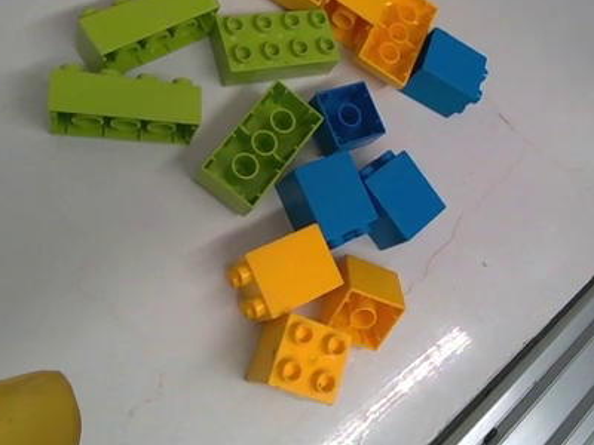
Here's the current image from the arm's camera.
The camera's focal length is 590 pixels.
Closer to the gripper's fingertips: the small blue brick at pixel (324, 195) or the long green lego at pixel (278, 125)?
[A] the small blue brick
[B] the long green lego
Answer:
[A]
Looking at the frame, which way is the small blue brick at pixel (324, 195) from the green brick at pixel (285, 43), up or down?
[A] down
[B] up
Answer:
[A]
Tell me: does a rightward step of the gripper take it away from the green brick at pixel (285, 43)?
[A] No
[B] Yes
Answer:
[B]
